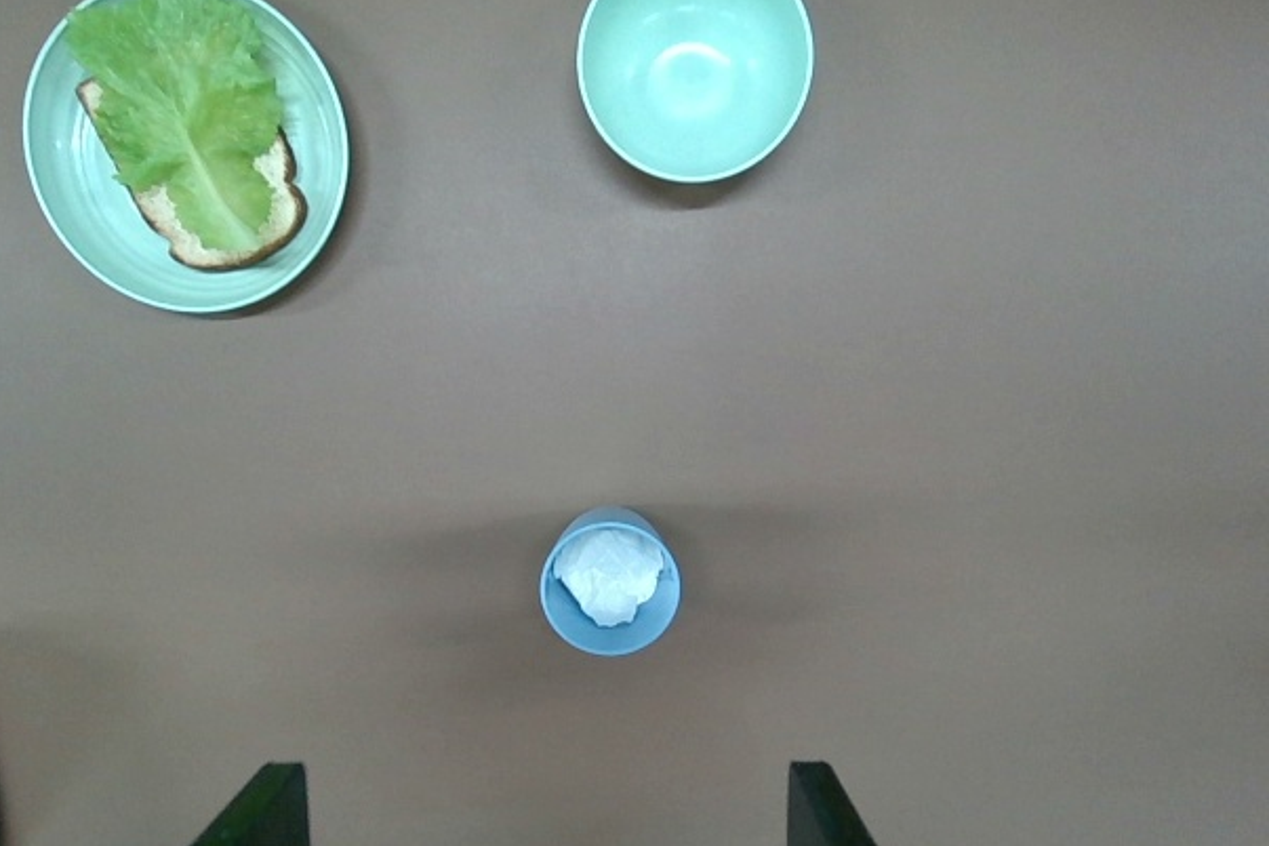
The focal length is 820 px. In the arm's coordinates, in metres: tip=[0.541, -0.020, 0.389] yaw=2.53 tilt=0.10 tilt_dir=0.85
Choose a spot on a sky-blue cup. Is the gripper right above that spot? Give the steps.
Sky-blue cup: pixel (621, 640)
Spot straight below the gripper: (593, 454)
Error right in the picture ≈ 0.017 m
Error up in the picture ≈ -0.104 m
Picture right, in the arm's axes = (cos(yaw), sin(yaw)) = (cos(2.53), sin(2.53)) = (-0.819, 0.574)
Picture up, in the arm's axes = (-sin(yaw), cos(yaw)) = (-0.574, -0.819)
Move = error right * picture right + error up * picture up = 0.017 * (-0.819, 0.574) + (-0.104) * (-0.574, -0.819) = (0.046, 0.095) m
New position = tip + move = (0.541, -0.020) + (0.046, 0.095) = (0.587, 0.075) m
Distance to move = sqrt(0.046^2 + 0.095^2) = 0.106 m
Lined up (within 0.02 m)? 0.106 >= 0.02, so no
